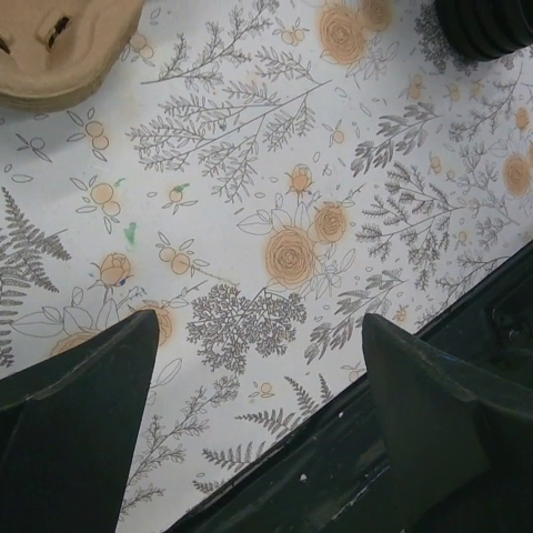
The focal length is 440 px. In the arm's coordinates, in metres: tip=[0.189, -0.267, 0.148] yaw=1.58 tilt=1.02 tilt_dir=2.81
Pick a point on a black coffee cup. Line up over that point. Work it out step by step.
Black coffee cup: pixel (486, 30)
Going straight down, the gripper lands at: (160, 310)
Gap right in the picture ≈ 0.237 m
Gap up in the picture ≈ 0.216 m
Picture right, in the arm's axes = (cos(yaw), sin(yaw)) = (cos(1.58), sin(1.58)) = (-0.009, 1.000)
Picture up, in the arm's axes = (-sin(yaw), cos(yaw)) = (-1.000, -0.009)
Move = gap right · picture right + gap up · picture up = 0.237 · (-0.009, 1.000) + 0.216 · (-1.000, -0.009) = (-0.218, 0.235) m
Target = tip + move = (0.189, -0.267) + (-0.218, 0.235) = (-0.029, -0.032) m
Distance to move = √((-0.218)² + 0.235²) = 0.321 m
Lined up before moving (within 0.02 m)? 0.321 ≥ 0.02, so no
